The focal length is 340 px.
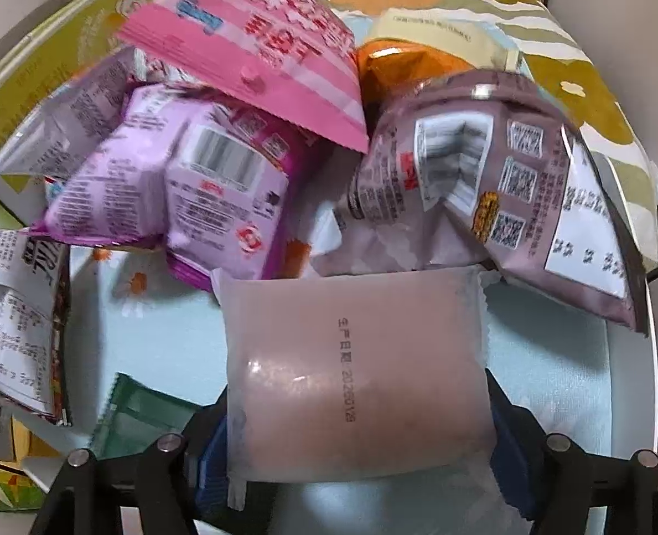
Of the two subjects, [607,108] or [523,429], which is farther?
[607,108]

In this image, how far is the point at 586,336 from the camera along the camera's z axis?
0.343 feet

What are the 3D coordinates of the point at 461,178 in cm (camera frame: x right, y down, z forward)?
(3.8, -2.7, 9.2)

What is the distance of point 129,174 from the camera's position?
0.360 ft

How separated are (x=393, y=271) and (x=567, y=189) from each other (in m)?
0.063

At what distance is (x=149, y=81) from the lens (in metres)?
0.167

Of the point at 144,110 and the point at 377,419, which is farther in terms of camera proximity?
the point at 144,110

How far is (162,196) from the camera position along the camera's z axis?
114mm

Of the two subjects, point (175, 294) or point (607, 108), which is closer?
point (175, 294)

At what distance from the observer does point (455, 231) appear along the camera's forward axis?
0.336 feet

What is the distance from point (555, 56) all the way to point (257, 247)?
722 millimetres

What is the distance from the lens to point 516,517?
3.28 inches

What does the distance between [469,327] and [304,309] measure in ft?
0.163

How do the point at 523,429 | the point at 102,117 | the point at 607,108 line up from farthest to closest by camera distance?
the point at 607,108
the point at 102,117
the point at 523,429

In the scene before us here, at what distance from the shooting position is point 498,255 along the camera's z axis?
0.296ft

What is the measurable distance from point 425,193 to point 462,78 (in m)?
0.043

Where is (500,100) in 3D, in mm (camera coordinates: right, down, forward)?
(50, -52, 84)

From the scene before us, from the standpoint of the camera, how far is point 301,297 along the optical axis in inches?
3.99

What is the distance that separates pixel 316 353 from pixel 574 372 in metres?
0.098

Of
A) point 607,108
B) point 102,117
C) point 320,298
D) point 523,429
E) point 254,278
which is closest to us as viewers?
point 523,429

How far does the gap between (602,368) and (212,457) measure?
0.458ft

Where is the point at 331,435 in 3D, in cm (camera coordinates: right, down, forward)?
(0.0, 4.4, 8.2)

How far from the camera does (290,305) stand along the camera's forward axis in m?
0.100
